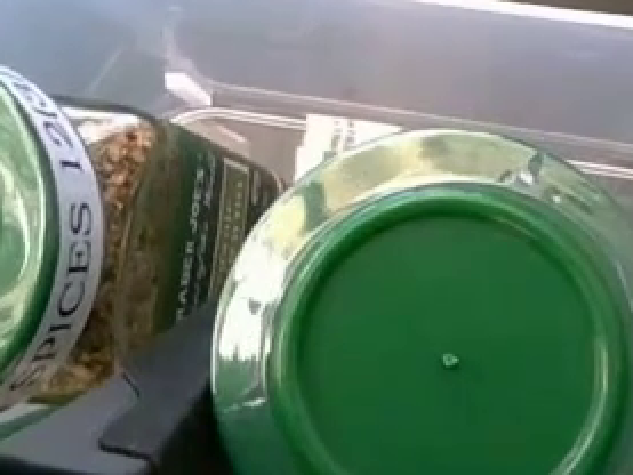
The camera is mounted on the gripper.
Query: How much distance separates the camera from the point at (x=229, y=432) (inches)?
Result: 2.8 in or so.
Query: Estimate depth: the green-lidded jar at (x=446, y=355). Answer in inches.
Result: About 2.6 in.
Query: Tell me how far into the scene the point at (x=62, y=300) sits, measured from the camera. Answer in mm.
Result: I'd estimate 87 mm.
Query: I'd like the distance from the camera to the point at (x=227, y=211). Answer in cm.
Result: 14.3 cm.
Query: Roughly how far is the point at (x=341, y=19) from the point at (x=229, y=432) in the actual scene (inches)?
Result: Approximately 2.9 in.
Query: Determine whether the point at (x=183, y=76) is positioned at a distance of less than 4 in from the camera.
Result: no
